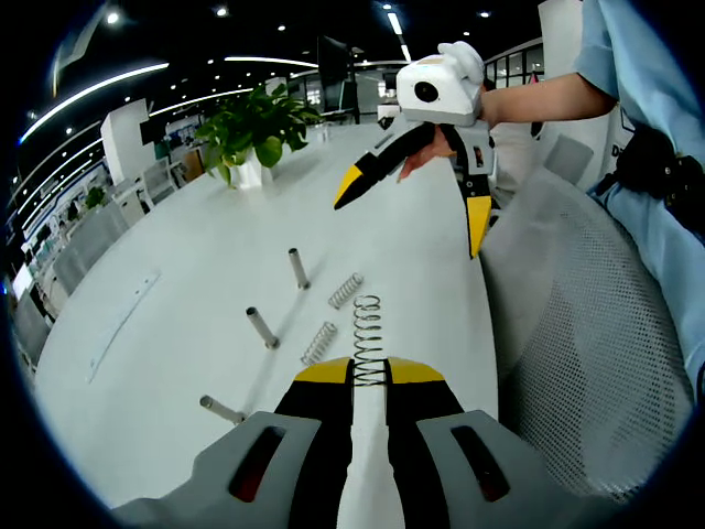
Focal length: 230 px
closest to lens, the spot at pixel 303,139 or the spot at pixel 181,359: the spot at pixel 181,359
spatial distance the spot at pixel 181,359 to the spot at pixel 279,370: 0.146 m
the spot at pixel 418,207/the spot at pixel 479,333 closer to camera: the spot at pixel 479,333
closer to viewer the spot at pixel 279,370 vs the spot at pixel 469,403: the spot at pixel 469,403
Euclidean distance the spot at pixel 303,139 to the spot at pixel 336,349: 0.678 m
